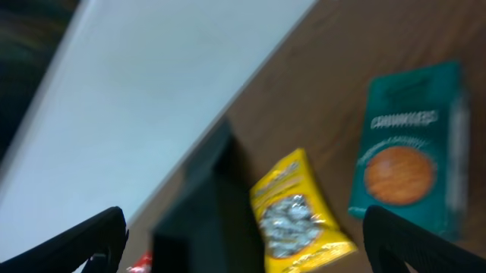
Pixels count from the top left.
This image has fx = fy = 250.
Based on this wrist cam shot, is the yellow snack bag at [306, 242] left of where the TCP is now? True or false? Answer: False
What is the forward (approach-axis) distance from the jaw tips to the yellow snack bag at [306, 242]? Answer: 0.131 metres ahead.
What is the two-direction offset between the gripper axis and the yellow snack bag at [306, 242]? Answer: The gripper should go 0.074 metres right and 0.155 metres down.
